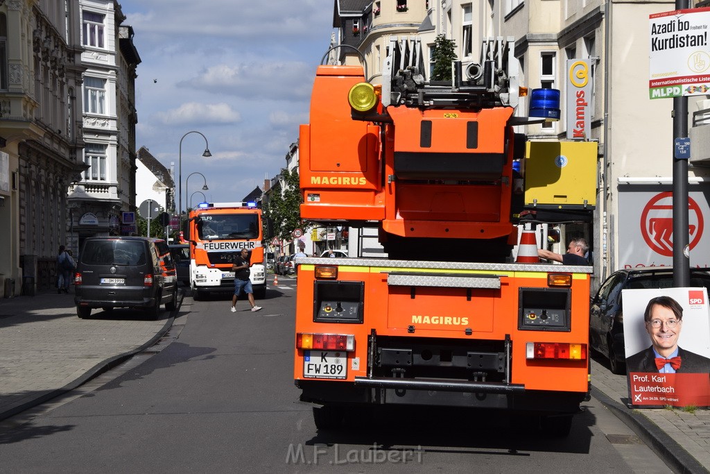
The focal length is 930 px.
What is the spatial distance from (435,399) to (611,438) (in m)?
2.30

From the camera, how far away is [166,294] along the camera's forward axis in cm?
2369

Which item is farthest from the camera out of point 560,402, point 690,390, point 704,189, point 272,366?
point 704,189

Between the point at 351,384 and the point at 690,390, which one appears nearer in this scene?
the point at 351,384

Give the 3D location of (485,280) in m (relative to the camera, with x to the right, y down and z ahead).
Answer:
(1.03, 0.34, 7.39)

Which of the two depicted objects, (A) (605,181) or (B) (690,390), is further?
(A) (605,181)

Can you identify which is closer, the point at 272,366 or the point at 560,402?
the point at 560,402

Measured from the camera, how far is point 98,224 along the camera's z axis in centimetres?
5491

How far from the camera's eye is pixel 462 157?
25.0ft

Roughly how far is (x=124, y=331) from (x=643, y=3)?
15.2 meters

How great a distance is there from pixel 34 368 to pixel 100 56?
4696 centimetres

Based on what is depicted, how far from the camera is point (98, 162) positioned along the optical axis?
2199 inches

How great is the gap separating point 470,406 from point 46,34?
33.4 meters

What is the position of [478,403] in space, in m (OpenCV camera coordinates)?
(0.96, 1.30, 7.30)

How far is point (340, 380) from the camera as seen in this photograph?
7488 millimetres

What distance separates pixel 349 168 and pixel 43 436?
369cm

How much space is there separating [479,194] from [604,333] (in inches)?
245

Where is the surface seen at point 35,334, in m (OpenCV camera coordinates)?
(-6.03, 1.85, 17.61)

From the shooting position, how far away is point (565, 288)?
287 inches

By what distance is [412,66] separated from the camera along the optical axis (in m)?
7.74

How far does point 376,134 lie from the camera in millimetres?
8305

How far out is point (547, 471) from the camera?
23.7ft

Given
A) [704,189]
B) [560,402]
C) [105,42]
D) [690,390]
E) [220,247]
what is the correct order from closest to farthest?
[560,402] < [690,390] < [704,189] < [220,247] < [105,42]
